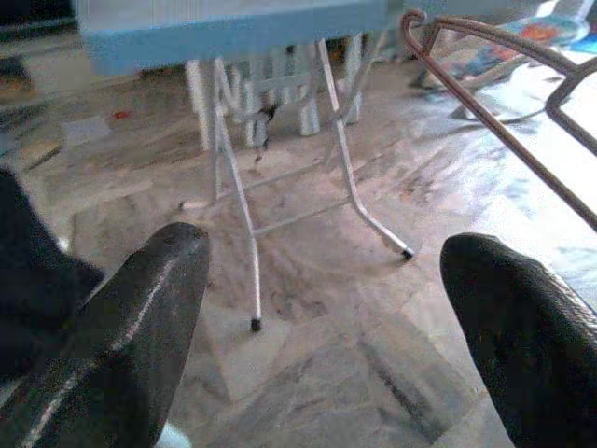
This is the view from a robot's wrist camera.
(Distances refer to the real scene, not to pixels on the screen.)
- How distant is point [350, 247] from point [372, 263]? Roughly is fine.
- About 9 centimetres.
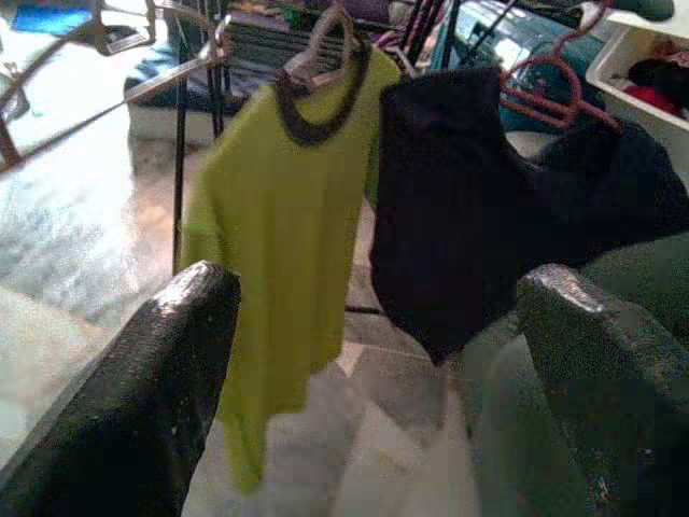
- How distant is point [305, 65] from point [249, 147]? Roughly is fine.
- About 8 centimetres.
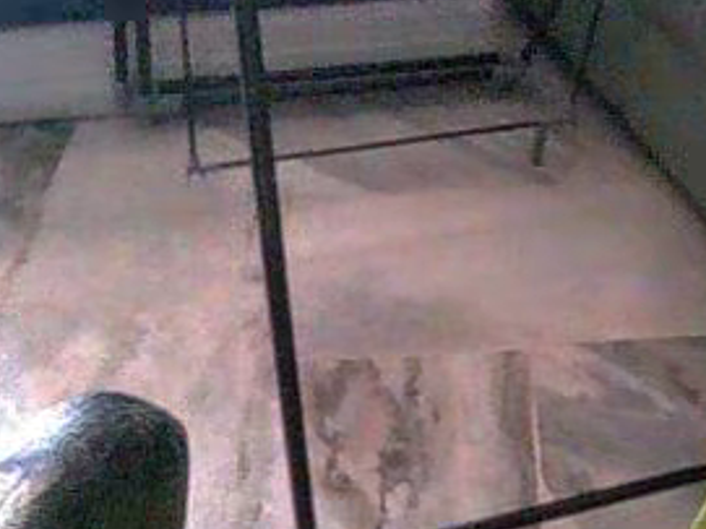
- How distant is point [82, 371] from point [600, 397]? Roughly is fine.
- About 54 centimetres.
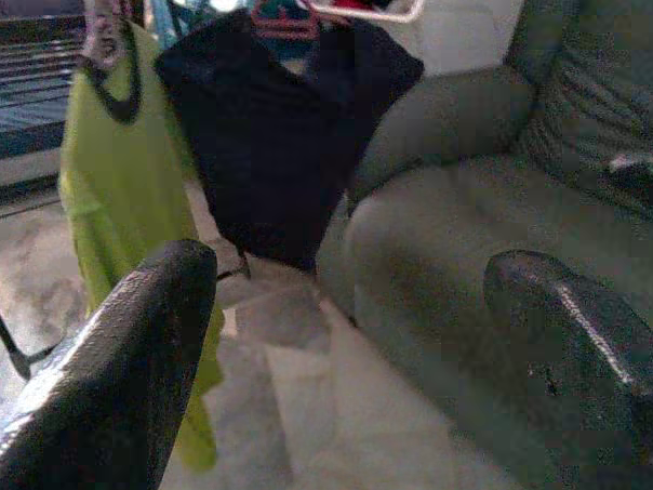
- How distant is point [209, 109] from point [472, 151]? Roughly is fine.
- About 60 centimetres.
